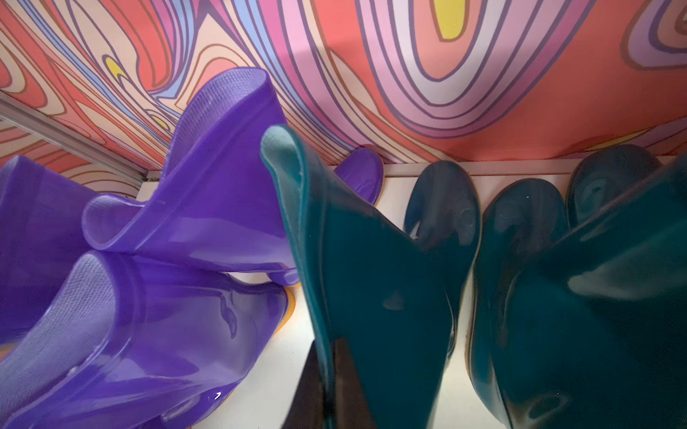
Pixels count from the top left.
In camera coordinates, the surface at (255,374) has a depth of 36.4cm.
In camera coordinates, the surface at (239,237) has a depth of 20.3cm.
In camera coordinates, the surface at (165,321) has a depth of 16.2cm.
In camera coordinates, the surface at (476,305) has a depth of 27.7cm.
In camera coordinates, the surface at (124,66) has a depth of 34.6cm.
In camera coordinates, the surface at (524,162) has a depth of 34.6cm.
